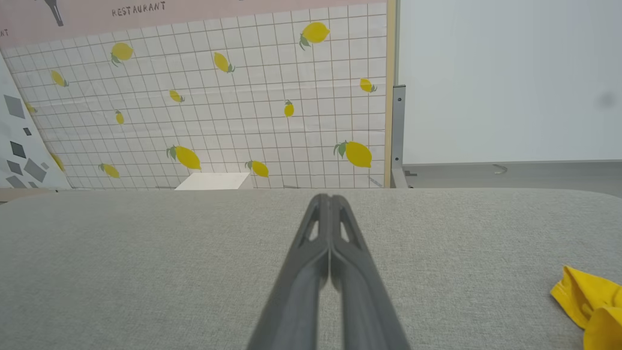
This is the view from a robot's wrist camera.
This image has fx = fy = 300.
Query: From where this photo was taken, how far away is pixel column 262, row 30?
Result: 31.8 in
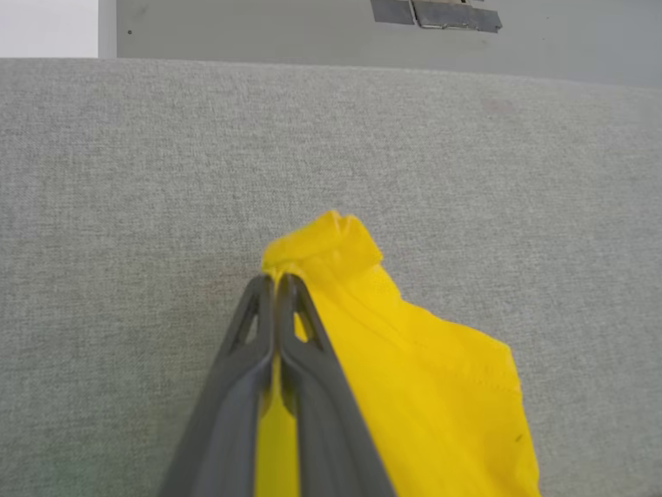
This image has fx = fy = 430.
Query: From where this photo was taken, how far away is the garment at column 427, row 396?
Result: 6.0 in
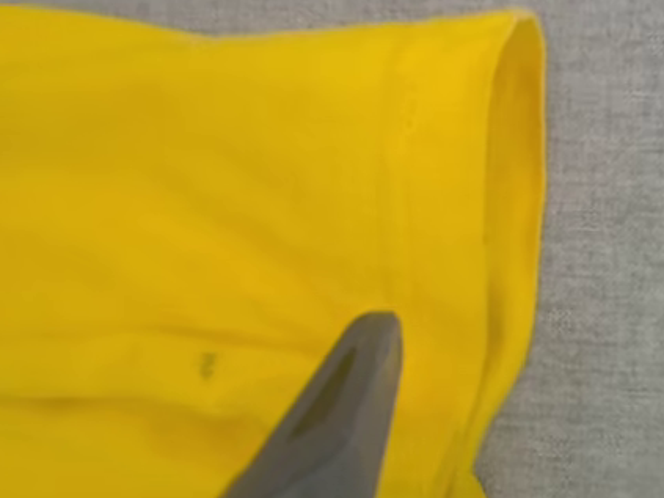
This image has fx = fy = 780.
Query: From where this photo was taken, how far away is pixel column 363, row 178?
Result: 4.9 in
